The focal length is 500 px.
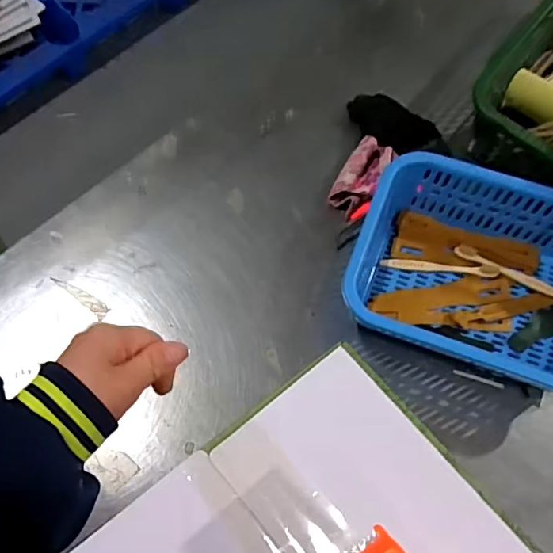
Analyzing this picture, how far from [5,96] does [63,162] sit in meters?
0.26

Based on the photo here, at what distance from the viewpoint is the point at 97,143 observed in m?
1.82

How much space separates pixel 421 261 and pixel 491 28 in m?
0.41

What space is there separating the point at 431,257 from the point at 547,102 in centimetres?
22.5

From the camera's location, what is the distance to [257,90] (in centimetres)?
78.1

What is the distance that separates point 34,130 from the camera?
171.5cm

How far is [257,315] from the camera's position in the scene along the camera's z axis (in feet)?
2.10

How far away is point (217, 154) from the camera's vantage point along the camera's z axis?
731mm

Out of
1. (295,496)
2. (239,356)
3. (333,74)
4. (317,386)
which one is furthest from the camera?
(333,74)

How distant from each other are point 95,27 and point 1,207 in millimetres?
643

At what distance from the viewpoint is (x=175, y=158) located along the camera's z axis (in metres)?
0.72

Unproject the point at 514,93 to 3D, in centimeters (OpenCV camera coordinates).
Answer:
(28.5, -21.1, 73.3)

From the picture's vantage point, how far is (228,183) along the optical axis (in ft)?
2.35

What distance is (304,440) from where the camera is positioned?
0.31 metres

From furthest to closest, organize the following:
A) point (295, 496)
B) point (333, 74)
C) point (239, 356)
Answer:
point (333, 74) → point (239, 356) → point (295, 496)

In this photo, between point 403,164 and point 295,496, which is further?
point 403,164

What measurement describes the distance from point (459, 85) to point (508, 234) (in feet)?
0.82

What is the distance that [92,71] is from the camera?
176.2 cm

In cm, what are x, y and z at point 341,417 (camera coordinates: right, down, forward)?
(4.0, 9.4, 32.1)

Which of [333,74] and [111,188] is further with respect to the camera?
[333,74]

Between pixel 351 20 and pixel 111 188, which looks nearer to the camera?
pixel 111 188

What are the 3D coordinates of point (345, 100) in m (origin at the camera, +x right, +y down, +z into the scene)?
(0.088, -0.234, 0.796)

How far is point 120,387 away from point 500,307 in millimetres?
518
